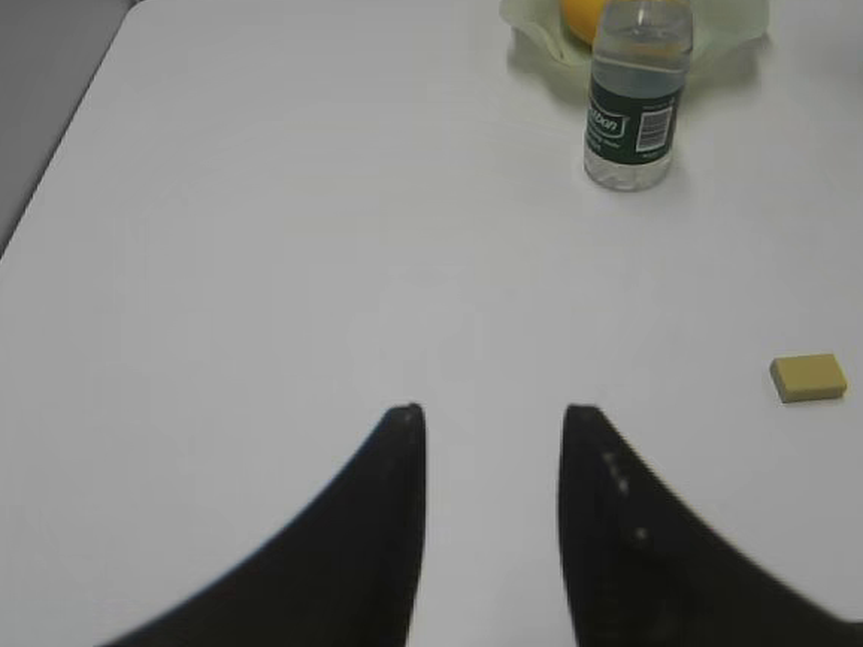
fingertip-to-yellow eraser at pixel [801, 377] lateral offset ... right: 16.6 centimetres
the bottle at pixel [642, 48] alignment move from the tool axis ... right: 9.1 centimetres, up: 3.9 centimetres
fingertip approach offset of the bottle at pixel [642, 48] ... 34.0 centimetres
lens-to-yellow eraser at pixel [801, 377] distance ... 38.5 centimetres
